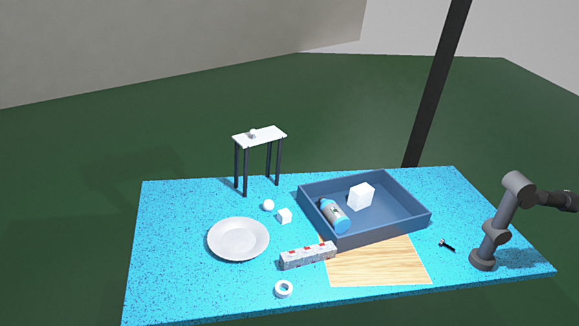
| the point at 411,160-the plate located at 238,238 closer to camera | the plate located at 238,238 |
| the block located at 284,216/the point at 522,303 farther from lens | the point at 522,303 |
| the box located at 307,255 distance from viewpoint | 1.21 meters |
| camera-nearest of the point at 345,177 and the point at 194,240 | the point at 194,240 |
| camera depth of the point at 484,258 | 1.28 meters |
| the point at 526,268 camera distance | 1.32 meters |
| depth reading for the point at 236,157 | 1.45 meters |
